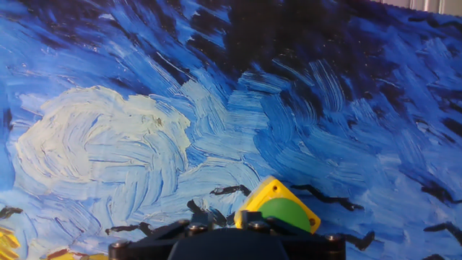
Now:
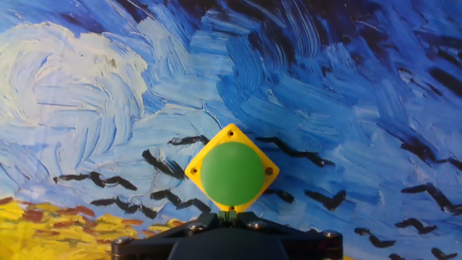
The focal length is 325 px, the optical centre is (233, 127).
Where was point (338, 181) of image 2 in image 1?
[367, 223]
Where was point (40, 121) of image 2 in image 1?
[91, 177]
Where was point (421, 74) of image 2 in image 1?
[436, 124]
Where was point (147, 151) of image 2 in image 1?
[192, 201]
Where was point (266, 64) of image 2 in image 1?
[297, 119]
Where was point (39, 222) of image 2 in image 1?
out of view
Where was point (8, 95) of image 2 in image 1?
[61, 154]
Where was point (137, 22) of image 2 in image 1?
[180, 84]
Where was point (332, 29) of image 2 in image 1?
[355, 87]
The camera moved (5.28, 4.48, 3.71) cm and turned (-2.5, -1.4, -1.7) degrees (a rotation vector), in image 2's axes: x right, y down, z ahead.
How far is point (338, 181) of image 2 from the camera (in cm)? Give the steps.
In image 1: (367, 223)
Lens distortion: small
With the camera's turn undone = (367, 223) rotated by (2.5, 1.4, 1.7) degrees = (372, 213)
Parallax in x = 372 - 338 = 34 px
Pixels from centre = 372 - 233 = 139 px
Depth = (focal length * move right - pixels from centre * move ahead) / parallax = (325 * 5.28 - 139 * 3.71) / 34 = (1716 - 515.69) / 34 = 1200.31 / 34 = 35.3 cm
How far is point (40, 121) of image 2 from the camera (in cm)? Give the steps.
In image 1: (91, 177)
Lens distortion: small
With the camera's turn undone = (91, 177) rotated by (2.5, 1.4, 1.7) degrees = (100, 158)
Parallax in x = 100 - 40 = 60 px
Pixels from centre = 100 - 233 = -133 px
Depth = (focal length * move right - pixels from centre * move ahead) / parallax = (325 * 5.28 - (-133) * 3.71) / 60 = (1716 - (-493.43)) / 60 = 2209.43 / 60 = 36.8 cm
